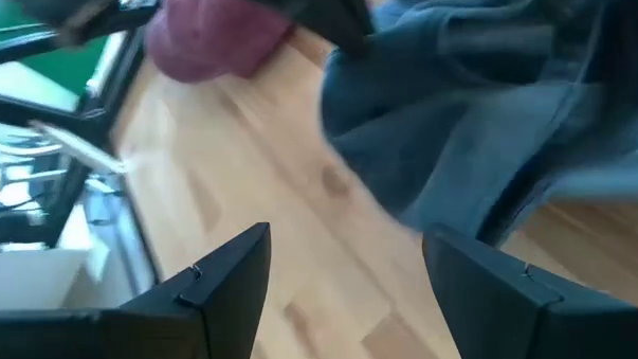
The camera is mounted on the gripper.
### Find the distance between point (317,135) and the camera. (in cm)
30.1 cm

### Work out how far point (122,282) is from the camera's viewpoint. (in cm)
245.8 cm

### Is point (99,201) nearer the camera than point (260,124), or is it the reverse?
Point (260,124)

